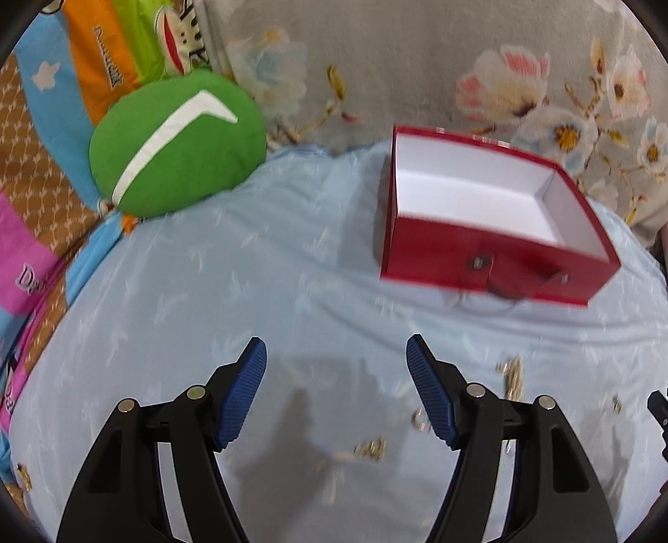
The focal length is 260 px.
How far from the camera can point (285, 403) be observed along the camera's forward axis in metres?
0.196

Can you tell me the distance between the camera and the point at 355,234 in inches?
13.61

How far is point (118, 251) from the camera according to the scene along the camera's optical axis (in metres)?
0.329

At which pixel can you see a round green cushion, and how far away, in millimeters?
(177, 149), 361 millimeters

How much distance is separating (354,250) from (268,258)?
10.7 cm

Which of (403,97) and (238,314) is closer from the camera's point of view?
(238,314)

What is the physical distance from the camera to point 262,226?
0.358 meters

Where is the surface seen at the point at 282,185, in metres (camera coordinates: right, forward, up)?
(-0.087, 0.419, 0.145)

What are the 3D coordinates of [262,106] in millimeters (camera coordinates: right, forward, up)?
(-150, 459, 348)

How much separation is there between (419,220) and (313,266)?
0.131 metres

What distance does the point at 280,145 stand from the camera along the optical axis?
0.528 m

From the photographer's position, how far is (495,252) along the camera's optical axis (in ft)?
0.750

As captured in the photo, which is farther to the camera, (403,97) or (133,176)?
(403,97)

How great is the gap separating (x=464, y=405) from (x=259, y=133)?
559 mm

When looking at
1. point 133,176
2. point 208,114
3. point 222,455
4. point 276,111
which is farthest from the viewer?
point 276,111

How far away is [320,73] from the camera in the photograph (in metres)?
0.373

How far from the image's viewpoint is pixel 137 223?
378 millimetres

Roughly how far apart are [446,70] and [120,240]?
64.0cm

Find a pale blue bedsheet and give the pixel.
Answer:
(250, 271)
